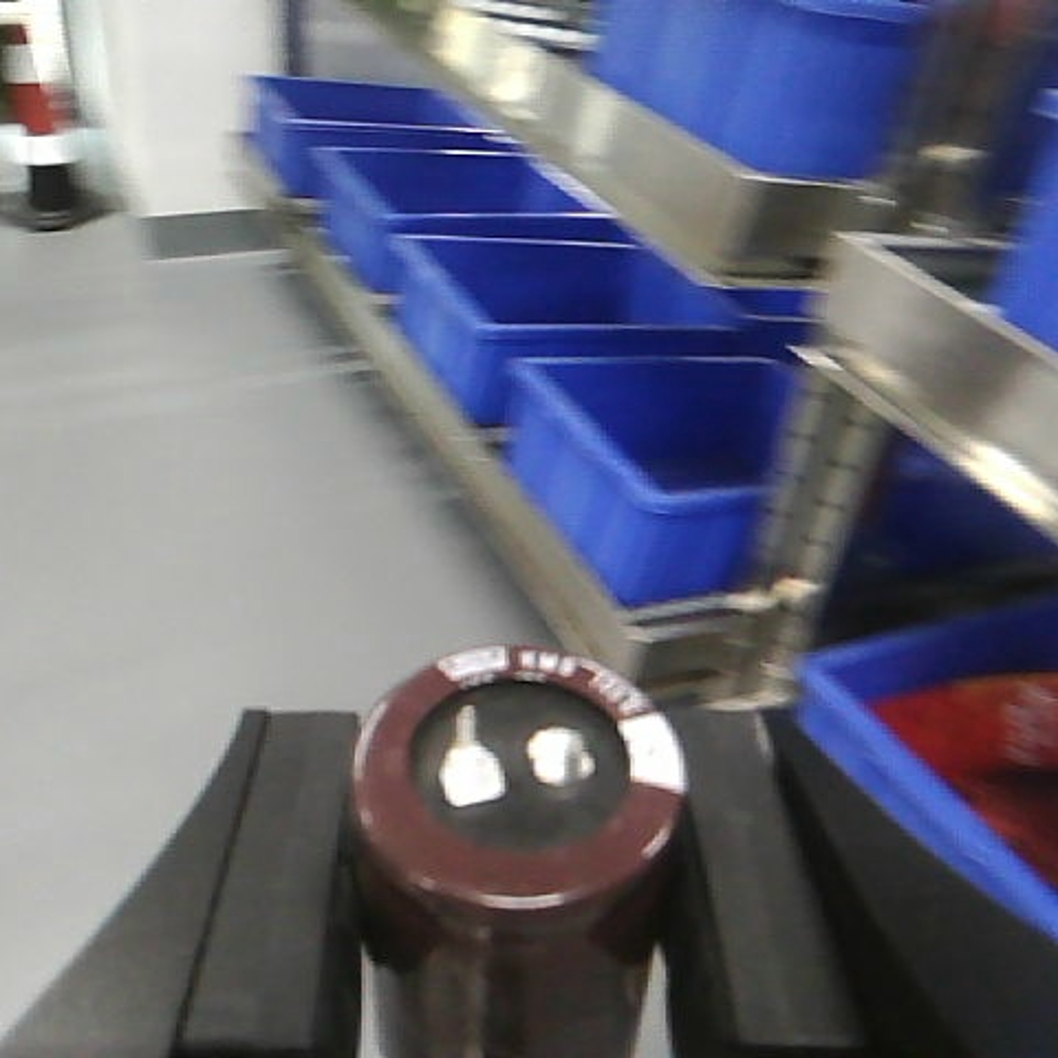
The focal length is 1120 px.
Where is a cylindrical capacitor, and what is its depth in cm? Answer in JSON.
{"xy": [519, 776], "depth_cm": 8.8}
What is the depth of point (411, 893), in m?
0.080
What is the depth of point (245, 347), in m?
2.484
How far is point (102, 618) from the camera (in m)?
1.692
